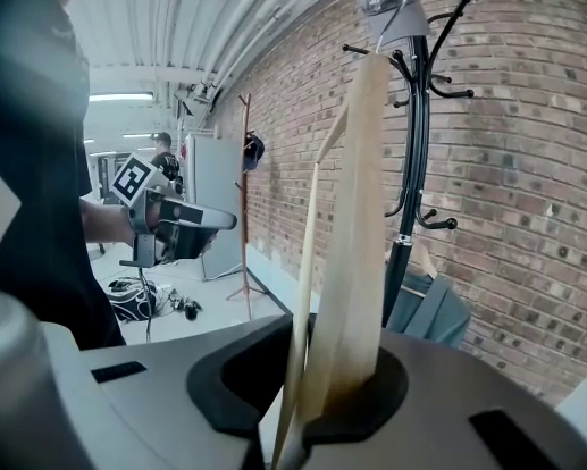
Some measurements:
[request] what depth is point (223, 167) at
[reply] 160.8 centimetres.
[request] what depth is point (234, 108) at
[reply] 193.9 centimetres.
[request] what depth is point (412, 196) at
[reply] 34.5 centimetres.
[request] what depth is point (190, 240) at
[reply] 25.4 centimetres.
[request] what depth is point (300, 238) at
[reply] 121.0 centimetres.
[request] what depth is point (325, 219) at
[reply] 99.2 centimetres.
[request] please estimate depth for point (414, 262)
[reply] 42.6 centimetres.
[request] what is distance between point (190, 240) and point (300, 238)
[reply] 97.9 centimetres.
